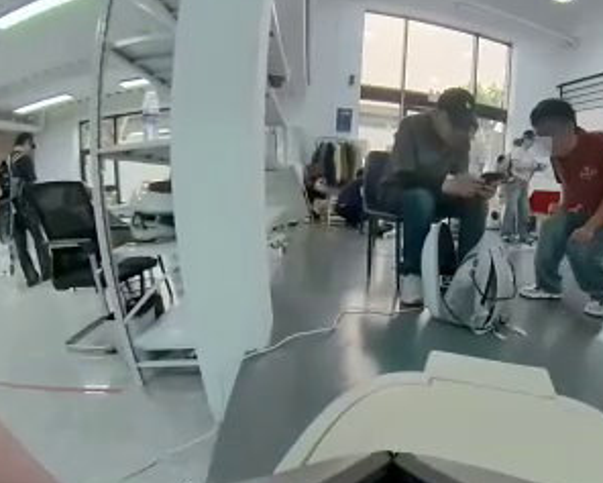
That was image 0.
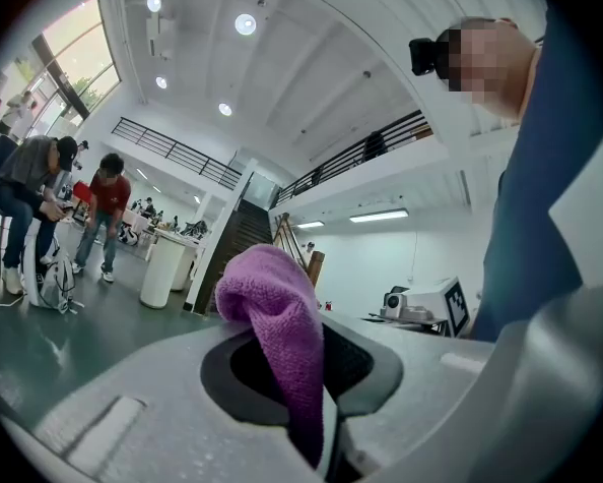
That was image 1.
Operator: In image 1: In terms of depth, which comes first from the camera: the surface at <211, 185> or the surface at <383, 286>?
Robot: surface at <383, 286>
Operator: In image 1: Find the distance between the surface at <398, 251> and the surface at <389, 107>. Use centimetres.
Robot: 417
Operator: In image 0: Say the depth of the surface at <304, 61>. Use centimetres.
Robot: 576
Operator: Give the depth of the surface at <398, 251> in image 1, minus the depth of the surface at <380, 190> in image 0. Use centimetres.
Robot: 72
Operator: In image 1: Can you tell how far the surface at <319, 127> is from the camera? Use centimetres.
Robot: 481
